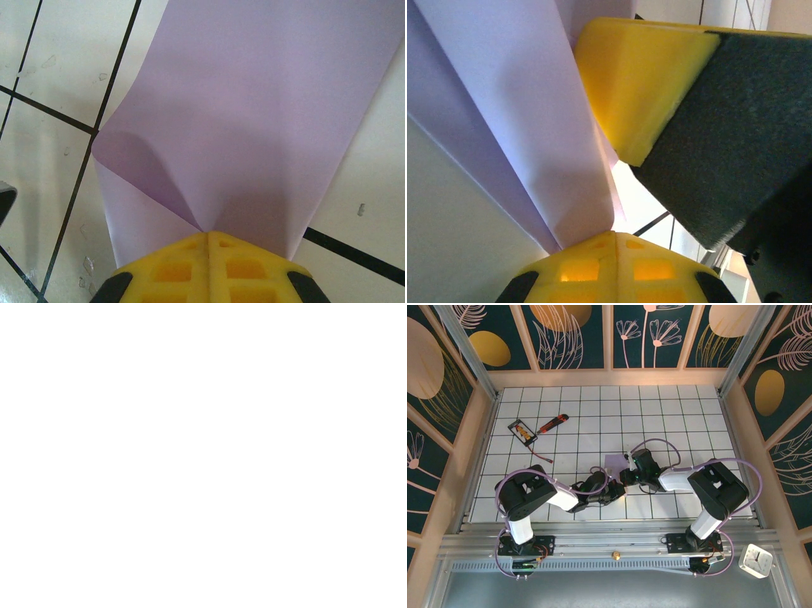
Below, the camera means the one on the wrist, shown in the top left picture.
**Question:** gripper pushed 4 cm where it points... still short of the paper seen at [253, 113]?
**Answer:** no

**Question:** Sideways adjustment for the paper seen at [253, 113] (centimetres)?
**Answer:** 1.7 right

